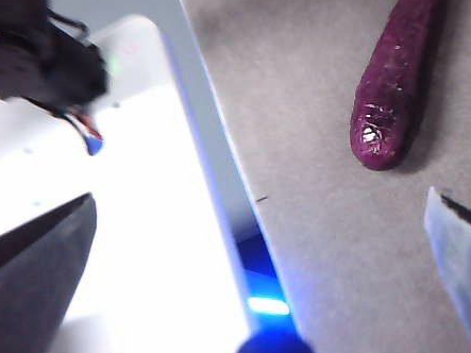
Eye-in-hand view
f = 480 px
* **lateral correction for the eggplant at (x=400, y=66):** right
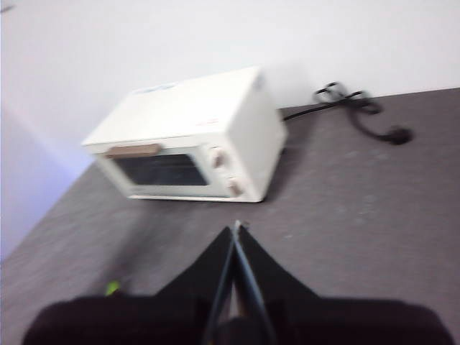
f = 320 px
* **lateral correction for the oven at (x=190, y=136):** left
